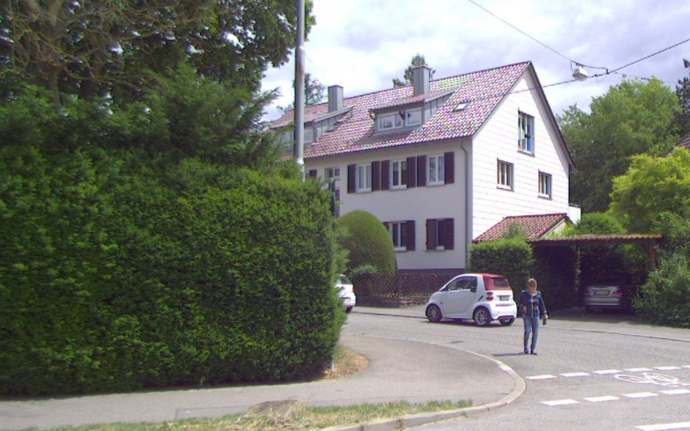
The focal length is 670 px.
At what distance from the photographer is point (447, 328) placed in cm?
1722

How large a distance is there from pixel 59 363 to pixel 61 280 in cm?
106

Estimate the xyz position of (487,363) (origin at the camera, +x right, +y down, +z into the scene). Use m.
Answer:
(2.49, 2.48, 11.33)

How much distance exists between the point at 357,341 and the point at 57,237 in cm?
633

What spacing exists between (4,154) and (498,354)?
8.79m

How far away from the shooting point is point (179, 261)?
10.0 m

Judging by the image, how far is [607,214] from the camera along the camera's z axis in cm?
2739

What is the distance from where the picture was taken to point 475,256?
2334 centimetres

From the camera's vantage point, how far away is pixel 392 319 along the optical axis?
64.5 ft

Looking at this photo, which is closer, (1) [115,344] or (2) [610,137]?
(1) [115,344]

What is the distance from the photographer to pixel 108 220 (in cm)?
986

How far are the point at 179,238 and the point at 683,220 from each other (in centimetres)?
1676

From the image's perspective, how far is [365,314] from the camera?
2120 centimetres

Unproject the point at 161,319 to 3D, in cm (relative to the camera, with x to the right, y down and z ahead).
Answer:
(-252, 142, 989)

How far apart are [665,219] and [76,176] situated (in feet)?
57.8

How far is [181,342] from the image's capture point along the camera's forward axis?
9856mm

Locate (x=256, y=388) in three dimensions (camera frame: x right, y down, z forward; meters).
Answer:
(-1.20, 2.32, 9.49)

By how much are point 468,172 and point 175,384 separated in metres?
21.3

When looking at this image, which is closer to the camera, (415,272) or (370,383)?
(370,383)

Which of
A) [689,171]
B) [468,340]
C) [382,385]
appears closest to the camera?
[382,385]

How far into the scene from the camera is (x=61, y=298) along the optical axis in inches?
383

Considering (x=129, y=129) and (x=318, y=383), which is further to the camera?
(x=129, y=129)

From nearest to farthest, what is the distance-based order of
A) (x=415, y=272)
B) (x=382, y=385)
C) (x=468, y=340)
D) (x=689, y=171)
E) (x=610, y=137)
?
(x=382, y=385) → (x=468, y=340) → (x=689, y=171) → (x=415, y=272) → (x=610, y=137)
